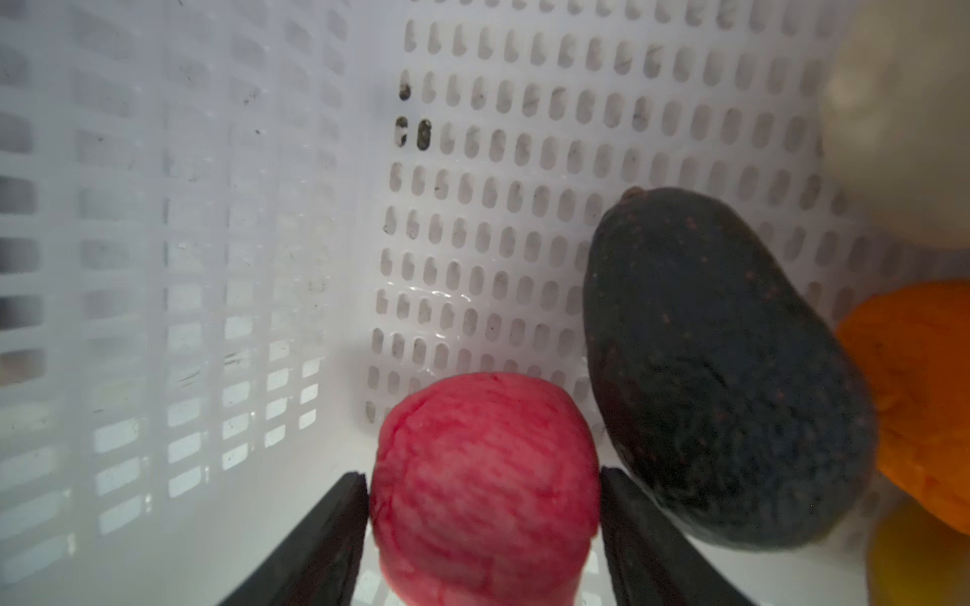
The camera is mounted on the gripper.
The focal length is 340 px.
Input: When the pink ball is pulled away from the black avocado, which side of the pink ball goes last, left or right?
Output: right
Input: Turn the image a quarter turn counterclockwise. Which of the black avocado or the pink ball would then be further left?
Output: the black avocado
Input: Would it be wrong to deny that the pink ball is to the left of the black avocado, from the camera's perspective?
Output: yes
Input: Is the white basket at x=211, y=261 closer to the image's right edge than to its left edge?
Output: no
